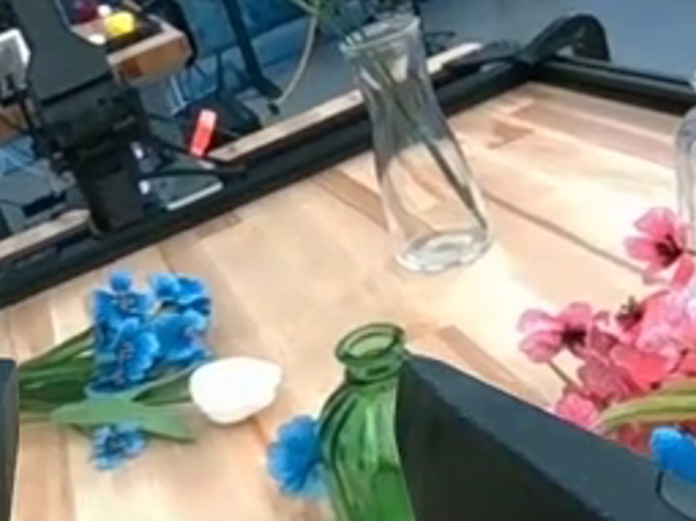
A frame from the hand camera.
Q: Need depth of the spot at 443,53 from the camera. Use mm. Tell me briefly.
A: 769 mm, roughly.
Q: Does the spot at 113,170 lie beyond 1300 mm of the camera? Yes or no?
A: No.
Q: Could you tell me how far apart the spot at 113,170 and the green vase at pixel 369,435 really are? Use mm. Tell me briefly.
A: Straight line: 430 mm.
